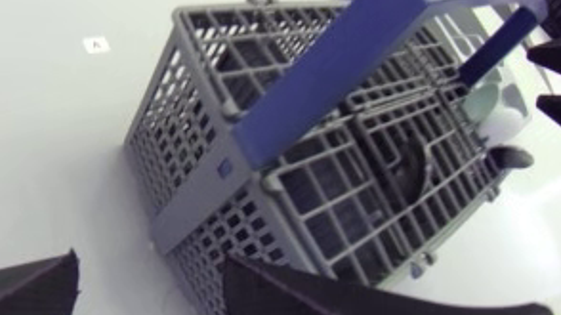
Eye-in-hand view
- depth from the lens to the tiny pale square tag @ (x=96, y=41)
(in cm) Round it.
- 30 cm
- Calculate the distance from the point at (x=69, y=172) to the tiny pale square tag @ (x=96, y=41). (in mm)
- 115 mm
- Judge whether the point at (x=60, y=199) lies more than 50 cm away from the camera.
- no
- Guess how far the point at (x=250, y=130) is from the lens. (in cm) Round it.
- 15 cm
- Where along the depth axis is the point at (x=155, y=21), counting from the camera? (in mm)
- 337 mm
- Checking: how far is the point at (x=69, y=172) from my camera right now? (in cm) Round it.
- 24 cm
